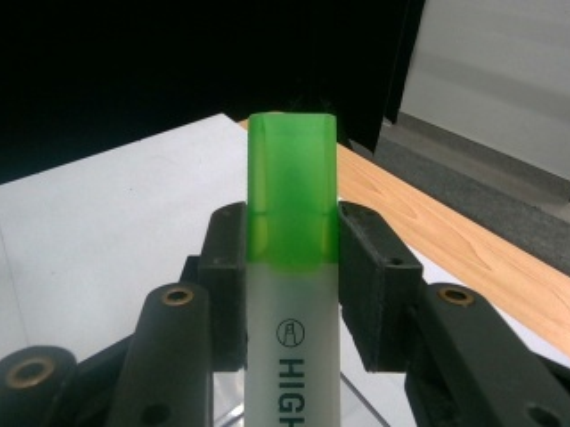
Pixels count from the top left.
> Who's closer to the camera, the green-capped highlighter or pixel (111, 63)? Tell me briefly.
Of the green-capped highlighter and pixel (111, 63), the shallower in depth is the green-capped highlighter.
